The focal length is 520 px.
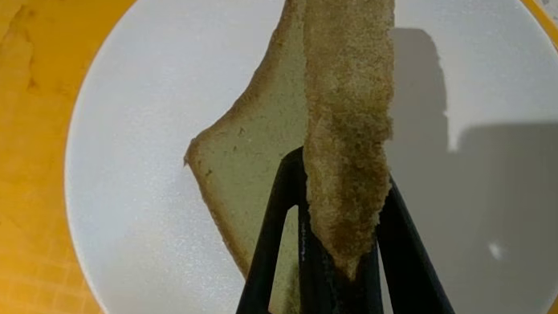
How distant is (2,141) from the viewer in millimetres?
230

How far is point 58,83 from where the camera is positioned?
0.232 meters

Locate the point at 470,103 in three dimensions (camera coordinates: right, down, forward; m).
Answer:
(0.075, -0.021, 0.206)

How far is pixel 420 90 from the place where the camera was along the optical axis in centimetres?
21.1

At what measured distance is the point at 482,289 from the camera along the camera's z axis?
193 mm

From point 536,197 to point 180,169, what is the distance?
5.43 inches

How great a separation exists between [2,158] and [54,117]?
29 mm

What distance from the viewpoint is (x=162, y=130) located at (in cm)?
20.8

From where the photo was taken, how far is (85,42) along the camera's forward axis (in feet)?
0.771

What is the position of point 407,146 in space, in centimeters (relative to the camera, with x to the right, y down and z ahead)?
(5.1, -0.4, 20.8)

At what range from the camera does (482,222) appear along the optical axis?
19.8 cm

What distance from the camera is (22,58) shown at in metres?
0.236

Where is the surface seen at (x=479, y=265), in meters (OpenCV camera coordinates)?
(0.076, 0.041, 0.195)

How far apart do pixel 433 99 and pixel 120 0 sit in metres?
0.144

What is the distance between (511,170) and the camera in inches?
7.87

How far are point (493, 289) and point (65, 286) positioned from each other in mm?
172
